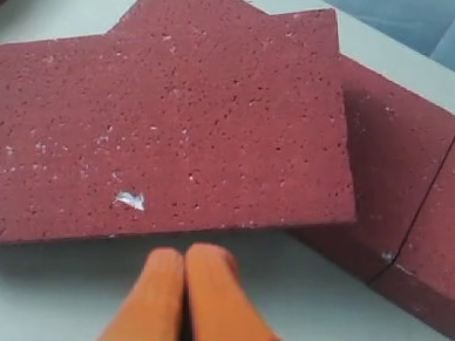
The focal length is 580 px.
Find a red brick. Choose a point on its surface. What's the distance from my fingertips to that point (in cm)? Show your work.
Where the fingertips would meet: at (187, 290), depth: about 12.0 cm
Red brick: at (224, 129), depth: about 31.8 cm
Forward = object depth - fingertip depth = 31.8 - 12.0 = 19.8 cm
Right of the fingertips: about 1.9 cm
Down from the fingertips: about -3.6 cm
Distance = sqrt(forward^2 + right^2 + down^2) = sqrt(19.8^2 + 1.9^2 + (-3.6)^2) = 20.2 cm
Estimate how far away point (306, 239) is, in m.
0.382
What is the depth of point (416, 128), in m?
0.380
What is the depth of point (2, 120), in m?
0.350
